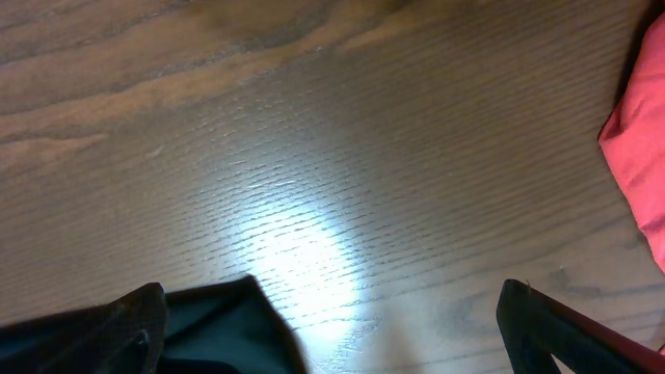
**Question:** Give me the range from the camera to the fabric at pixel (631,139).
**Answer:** 19.5 centimeters.

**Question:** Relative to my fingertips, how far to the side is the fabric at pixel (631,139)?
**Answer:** 17.6 centimeters to the right.

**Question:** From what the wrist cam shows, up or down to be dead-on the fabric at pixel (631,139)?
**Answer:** Up.

